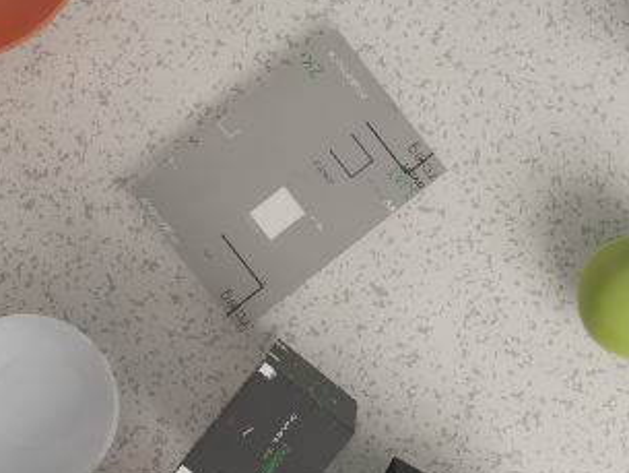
What's the camera depth reading for the box near (265, 451), in millimetres? A rough figure will do.
Answer:
1015
Along the viewing direction, how far away is pixel (308, 469), in millimetres? A rough figure will do.
Answer:
1014
What's the range from the camera to pixel (467, 219), in millimetres? A rough figure will do.
Answer:
1172
Checking: how far is pixel (625, 240) from my camera right now, in millimetres? A rough figure will do.
Answer:
1120
How much distance separates the camera from pixel (25, 129), in millimetres? A rough figure will do.
Answer:
1179
Estimate the camera's range to pixel (149, 207). Give it in millimetres. A rough figure will do.
Answer:
1168
